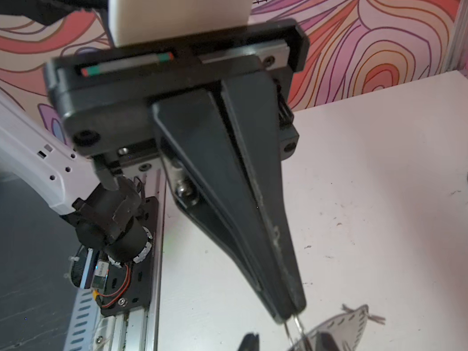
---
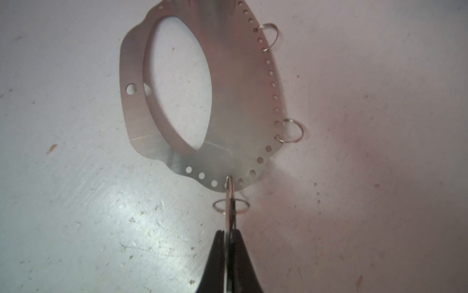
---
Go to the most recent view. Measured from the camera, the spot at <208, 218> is 119 millimetres away.
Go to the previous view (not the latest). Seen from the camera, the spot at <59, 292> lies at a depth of 518 millimetres.
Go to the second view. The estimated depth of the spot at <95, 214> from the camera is 123 millimetres.
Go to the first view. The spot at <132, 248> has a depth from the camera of 496 millimetres.
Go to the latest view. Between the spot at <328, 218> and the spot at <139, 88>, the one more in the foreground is the spot at <328, 218>.
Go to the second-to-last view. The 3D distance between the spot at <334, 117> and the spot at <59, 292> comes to 586 millimetres.
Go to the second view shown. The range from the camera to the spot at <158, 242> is 119 millimetres.
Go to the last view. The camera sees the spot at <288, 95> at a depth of 130 millimetres.
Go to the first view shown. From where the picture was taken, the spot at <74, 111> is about 107 millimetres away.
